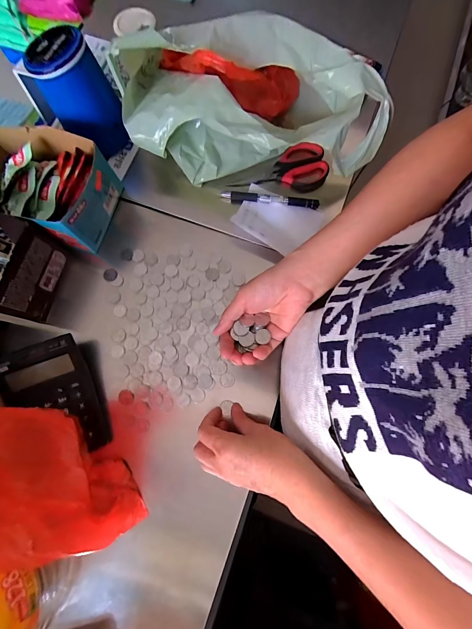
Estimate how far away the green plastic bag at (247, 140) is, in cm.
37.1
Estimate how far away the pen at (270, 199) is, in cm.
39.8
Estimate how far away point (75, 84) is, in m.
0.333
